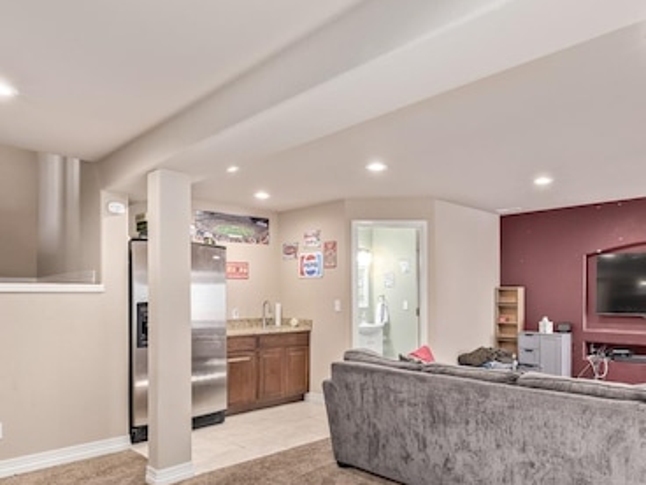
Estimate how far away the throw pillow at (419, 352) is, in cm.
412.9
